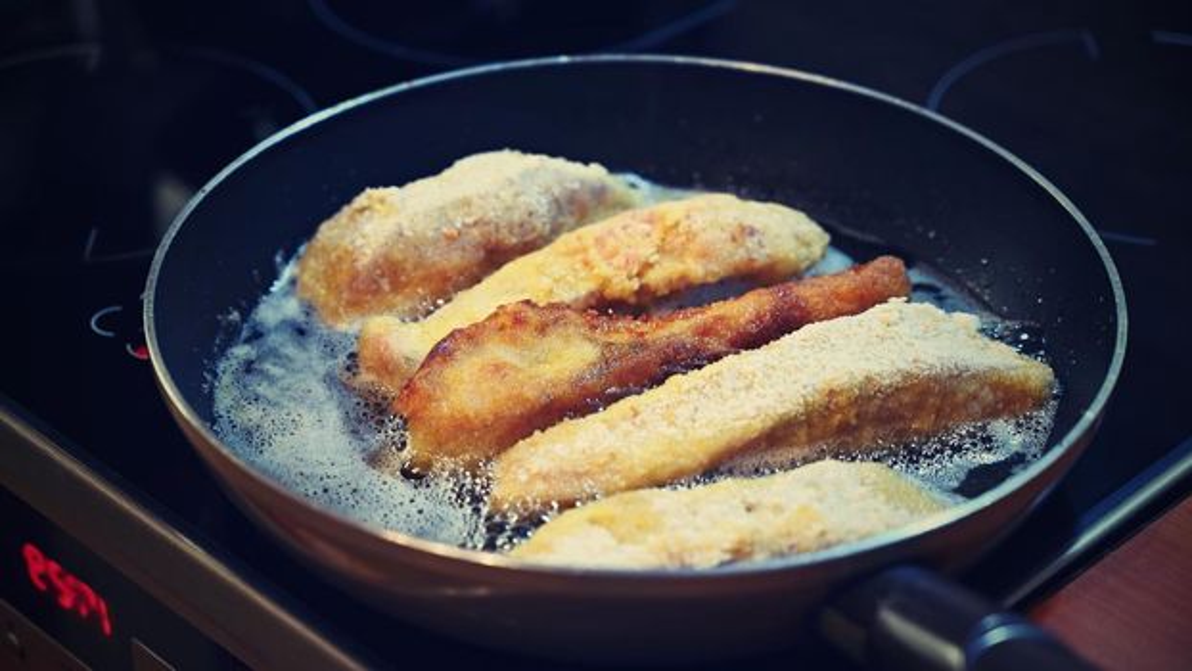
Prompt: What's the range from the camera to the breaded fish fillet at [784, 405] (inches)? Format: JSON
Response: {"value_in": 21.2}

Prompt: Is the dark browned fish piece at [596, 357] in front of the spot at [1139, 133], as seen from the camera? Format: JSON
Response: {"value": true}

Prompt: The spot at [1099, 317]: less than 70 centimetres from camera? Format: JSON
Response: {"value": true}

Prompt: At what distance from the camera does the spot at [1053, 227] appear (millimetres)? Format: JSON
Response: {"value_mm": 603}

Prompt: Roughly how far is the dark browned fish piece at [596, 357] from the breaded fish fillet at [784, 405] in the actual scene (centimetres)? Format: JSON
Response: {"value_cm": 5.8}

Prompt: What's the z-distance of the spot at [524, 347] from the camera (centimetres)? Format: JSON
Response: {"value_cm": 56.0}

